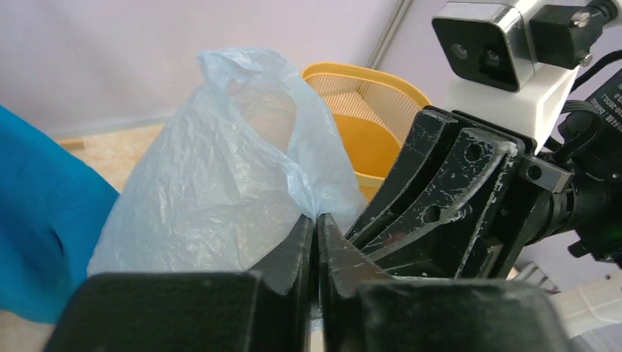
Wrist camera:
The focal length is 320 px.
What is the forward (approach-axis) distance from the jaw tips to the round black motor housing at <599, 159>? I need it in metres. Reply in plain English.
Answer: Counting only the direction the gripper points, the round black motor housing at <599, 159> is ahead of the jaw tips by 0.036 metres.
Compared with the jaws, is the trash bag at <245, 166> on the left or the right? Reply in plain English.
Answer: The lateral correction needed for the trash bag at <245, 166> is to the left.
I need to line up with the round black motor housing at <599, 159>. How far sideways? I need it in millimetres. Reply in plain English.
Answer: The TCP must translate sideways to align with the round black motor housing at <599, 159>, by 154 millimetres to the right.
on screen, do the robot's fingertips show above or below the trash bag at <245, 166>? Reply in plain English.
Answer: In the photo, the robot's fingertips are below the trash bag at <245, 166>.
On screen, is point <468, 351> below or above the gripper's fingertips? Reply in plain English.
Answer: Point <468, 351> appears below the gripper's fingertips in the image.
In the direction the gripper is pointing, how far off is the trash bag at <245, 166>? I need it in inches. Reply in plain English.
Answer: The trash bag at <245, 166> lies ahead of the gripper tips, along the gripper axis, by 1.6 inches.
